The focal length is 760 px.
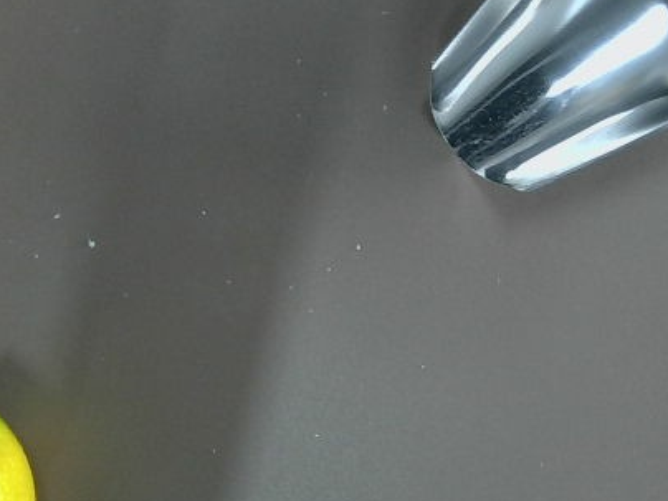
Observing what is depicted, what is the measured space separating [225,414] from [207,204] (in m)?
0.095

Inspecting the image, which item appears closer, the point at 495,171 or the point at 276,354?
the point at 495,171

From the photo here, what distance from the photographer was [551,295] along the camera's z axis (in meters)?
0.342

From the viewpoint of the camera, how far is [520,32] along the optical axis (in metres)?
0.310

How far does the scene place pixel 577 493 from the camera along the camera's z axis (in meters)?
0.350

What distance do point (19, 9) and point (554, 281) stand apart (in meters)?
0.268

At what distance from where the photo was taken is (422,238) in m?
0.344

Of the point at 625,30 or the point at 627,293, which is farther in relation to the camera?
the point at 627,293

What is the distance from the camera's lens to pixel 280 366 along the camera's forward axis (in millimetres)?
355

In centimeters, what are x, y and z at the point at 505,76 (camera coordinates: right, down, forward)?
(7.2, -7.4, 31.5)

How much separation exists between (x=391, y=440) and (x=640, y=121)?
17.9cm

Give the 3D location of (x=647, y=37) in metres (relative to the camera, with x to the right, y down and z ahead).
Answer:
(0.130, -0.089, 0.303)

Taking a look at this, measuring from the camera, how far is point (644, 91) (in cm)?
30.4

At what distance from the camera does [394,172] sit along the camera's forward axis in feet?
1.122

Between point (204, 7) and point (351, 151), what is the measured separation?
91mm

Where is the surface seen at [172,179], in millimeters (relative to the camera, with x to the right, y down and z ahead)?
(-72, -32, 349)

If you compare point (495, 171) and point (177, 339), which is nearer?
point (495, 171)

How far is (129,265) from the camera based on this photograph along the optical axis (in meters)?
0.355

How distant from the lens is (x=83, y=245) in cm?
35.5

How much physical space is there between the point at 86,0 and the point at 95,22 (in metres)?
0.010

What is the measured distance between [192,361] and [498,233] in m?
0.149
